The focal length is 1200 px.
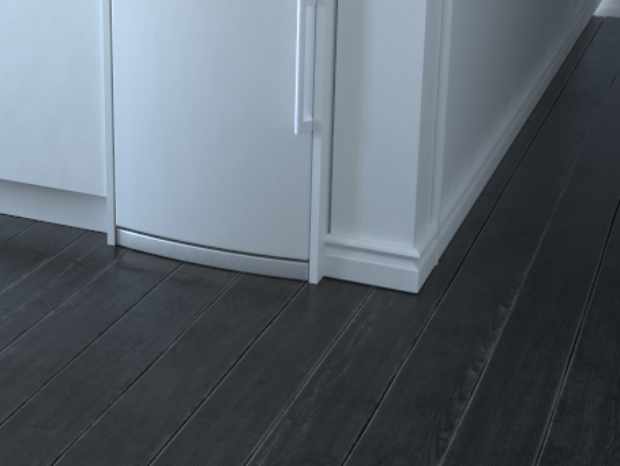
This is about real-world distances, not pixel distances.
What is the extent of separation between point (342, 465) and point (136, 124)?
118 cm

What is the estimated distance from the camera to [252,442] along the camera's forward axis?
252 centimetres

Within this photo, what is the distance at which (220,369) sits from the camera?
2.78 m

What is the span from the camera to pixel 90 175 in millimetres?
3346

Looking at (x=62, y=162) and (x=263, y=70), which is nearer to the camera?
(x=263, y=70)

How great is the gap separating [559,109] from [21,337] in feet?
8.59

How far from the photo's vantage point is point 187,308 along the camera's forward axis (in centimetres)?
306

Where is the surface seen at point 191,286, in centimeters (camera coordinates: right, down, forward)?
(-31, 14, 317)

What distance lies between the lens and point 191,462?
8.00 ft

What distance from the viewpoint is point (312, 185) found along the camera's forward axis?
10.2ft

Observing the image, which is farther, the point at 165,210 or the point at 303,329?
the point at 165,210

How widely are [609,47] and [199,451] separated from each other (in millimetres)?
3858

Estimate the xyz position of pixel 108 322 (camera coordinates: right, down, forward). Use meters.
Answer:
(-0.50, 0.22, 2.97)

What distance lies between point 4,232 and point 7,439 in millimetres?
1096

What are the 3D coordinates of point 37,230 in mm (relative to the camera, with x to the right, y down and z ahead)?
(-796, -2, 3474)

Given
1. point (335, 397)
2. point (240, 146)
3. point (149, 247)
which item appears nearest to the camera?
point (335, 397)

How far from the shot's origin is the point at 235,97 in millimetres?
3078

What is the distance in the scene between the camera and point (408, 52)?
9.78ft

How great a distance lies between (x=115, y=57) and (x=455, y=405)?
1.27 meters

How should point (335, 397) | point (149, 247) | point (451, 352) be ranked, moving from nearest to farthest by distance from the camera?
point (335, 397) < point (451, 352) < point (149, 247)

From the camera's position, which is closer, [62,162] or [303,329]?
[303,329]

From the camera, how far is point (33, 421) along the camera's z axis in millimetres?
2543

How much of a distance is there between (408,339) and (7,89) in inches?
52.3
